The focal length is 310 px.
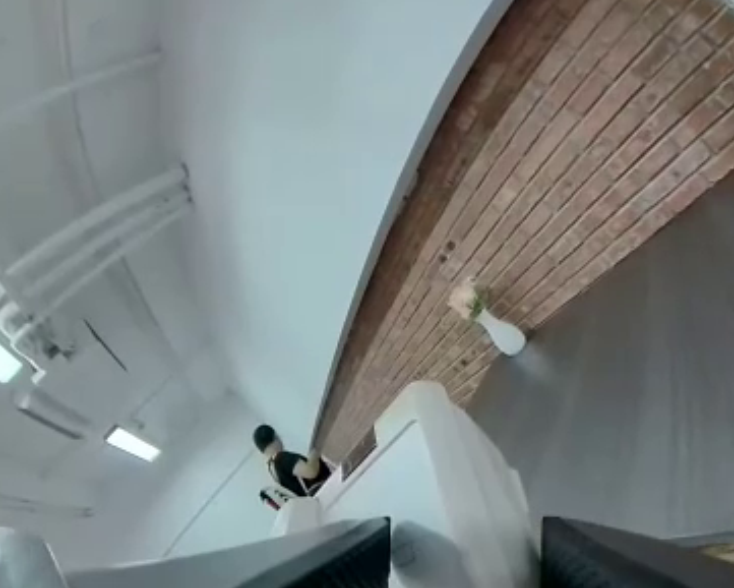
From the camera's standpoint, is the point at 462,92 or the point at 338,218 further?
the point at 338,218

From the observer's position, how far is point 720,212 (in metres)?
0.38

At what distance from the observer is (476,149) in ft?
2.96

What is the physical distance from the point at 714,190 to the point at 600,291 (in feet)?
1.35

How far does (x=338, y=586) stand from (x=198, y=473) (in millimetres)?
5107

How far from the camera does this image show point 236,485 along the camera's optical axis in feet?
12.64

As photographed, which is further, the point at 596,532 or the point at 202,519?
the point at 202,519

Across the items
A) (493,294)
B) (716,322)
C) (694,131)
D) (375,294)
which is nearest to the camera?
(716,322)

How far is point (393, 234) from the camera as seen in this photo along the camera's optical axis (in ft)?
4.24

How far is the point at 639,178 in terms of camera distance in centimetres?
61.0

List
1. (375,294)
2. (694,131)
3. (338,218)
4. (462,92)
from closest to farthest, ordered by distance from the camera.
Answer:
(694,131)
(462,92)
(338,218)
(375,294)

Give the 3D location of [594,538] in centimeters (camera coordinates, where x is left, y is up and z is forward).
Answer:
(-5.3, -5.8, 4.5)

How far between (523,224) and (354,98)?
0.65 m

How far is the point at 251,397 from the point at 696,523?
4561 millimetres

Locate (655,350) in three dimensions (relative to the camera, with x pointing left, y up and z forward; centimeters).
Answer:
(-45.0, -6.6, 34.3)

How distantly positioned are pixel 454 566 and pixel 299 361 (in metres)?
2.35

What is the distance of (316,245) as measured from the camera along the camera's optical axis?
1.45 metres

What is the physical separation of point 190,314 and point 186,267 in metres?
0.68

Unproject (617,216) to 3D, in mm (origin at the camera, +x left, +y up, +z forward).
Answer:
(-668, 261, 692)

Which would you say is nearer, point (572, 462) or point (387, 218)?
point (572, 462)

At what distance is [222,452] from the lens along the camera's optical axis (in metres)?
4.08

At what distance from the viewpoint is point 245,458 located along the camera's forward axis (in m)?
4.04

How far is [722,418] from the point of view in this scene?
166 mm
